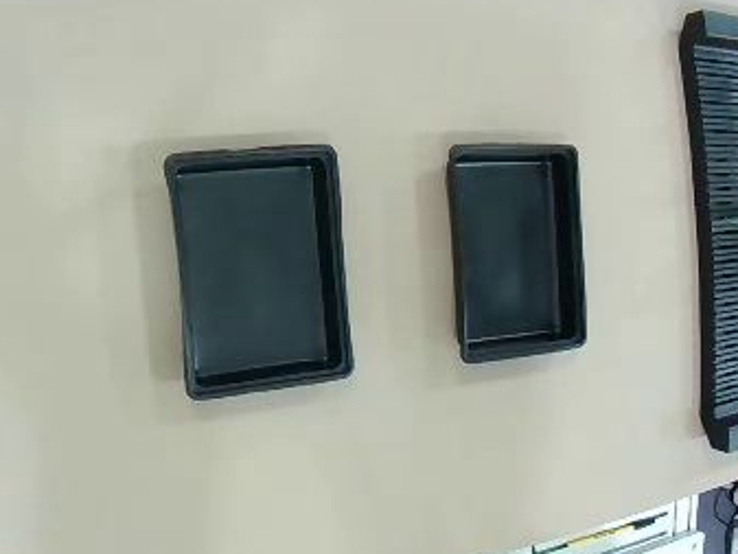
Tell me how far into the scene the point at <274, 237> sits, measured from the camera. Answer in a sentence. The estimated depth of the point at <274, 237> from the camera is 64.1 centimeters.
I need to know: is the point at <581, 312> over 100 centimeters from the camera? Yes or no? No.
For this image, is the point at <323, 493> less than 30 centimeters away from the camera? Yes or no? No.
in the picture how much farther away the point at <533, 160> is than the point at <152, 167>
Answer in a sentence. The depth offset of the point at <533, 160> relative to the point at <152, 167> is 13.2 centimeters.
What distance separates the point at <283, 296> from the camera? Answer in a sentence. In camera coordinates, the point at <283, 296> has a depth of 64.6 centimeters.
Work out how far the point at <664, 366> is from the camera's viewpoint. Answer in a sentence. The point at <664, 366> appears at a camera distance of 81.9 centimeters.
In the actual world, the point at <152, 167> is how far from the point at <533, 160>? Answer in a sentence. Measured point to point, the point at <152, 167> and the point at <533, 160> are 35.0 centimeters apart.
